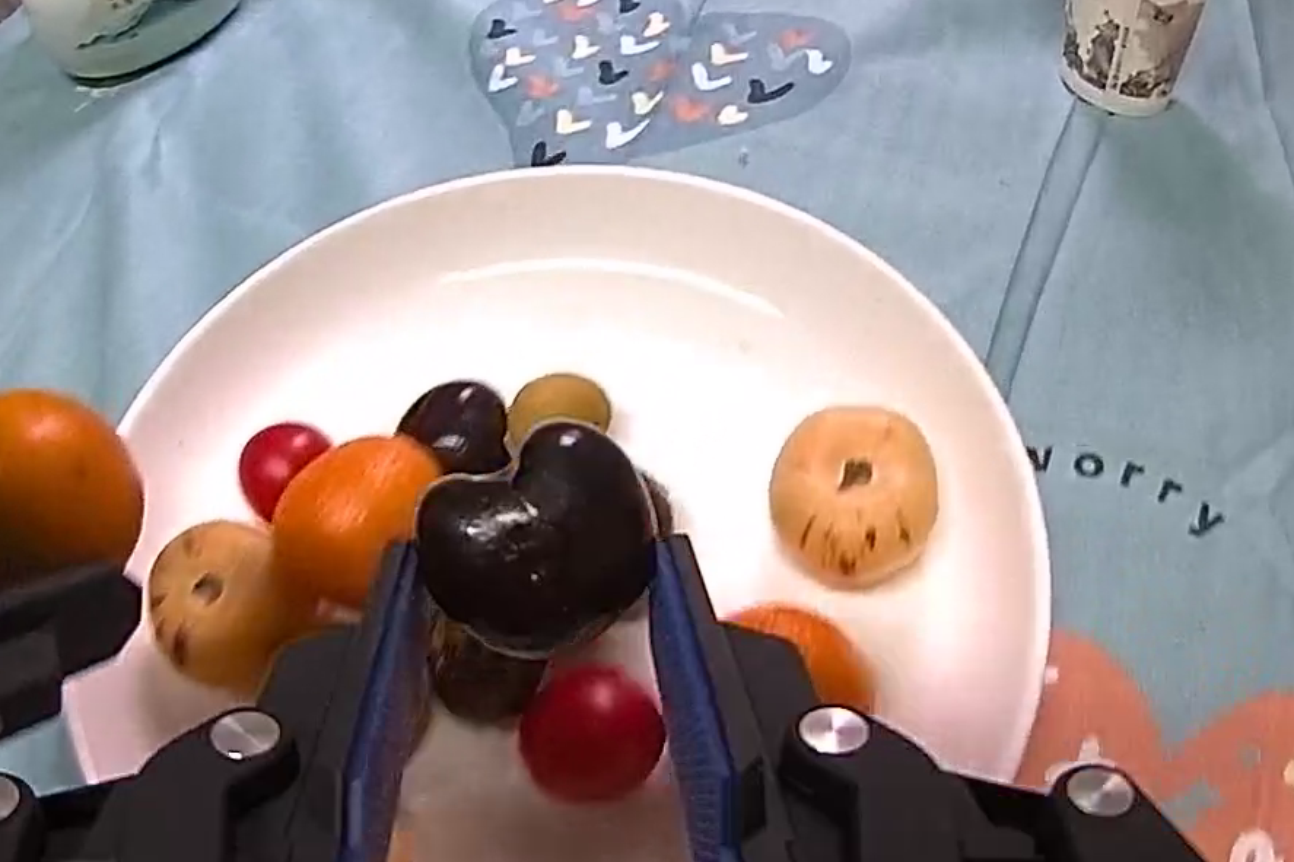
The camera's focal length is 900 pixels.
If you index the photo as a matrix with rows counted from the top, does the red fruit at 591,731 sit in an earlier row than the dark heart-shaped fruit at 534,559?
no
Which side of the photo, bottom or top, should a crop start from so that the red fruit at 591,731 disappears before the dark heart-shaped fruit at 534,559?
bottom
